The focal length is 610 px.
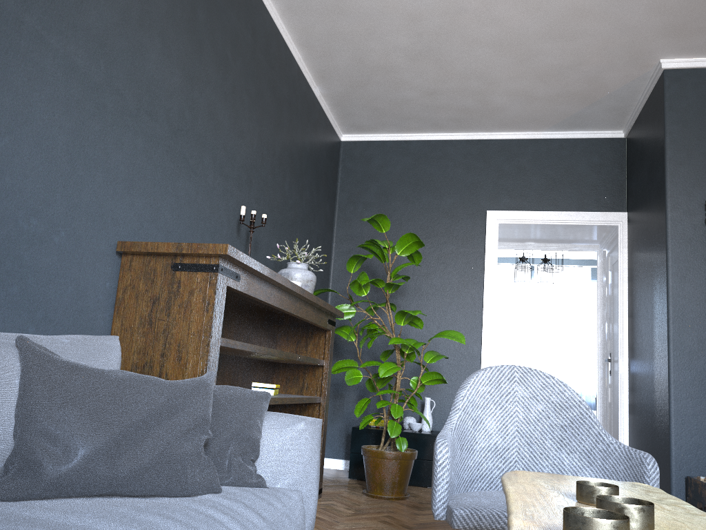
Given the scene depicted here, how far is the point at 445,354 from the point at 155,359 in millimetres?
3326

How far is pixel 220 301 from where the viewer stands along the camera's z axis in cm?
227

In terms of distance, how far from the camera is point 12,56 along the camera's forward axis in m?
1.80

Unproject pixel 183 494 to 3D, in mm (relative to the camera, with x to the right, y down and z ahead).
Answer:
(-389, 502, 1398)

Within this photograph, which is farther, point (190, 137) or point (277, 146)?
point (277, 146)

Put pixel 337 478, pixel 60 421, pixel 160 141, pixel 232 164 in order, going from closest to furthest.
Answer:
pixel 60 421
pixel 160 141
pixel 232 164
pixel 337 478

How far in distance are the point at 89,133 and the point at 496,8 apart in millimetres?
2610

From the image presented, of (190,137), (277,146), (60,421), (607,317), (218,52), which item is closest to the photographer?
(60,421)

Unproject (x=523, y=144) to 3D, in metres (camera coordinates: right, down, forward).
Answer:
(1.50, -1.14, 5.38)

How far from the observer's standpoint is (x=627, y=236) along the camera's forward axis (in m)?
5.01

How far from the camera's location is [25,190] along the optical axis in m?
1.87

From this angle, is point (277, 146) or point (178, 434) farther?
point (277, 146)

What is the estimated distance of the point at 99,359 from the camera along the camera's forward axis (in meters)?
1.70

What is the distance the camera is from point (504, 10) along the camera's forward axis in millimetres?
3711

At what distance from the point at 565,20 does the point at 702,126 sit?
3.83 ft

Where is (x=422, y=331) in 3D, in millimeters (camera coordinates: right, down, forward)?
(595, 488, 5253)

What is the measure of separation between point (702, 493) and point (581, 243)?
3049 millimetres

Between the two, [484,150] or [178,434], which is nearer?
[178,434]

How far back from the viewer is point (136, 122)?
2.44 meters

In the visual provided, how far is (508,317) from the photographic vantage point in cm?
953

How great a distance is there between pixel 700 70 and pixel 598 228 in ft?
5.46

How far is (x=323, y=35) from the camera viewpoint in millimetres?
4122

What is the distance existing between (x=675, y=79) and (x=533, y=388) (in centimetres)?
306
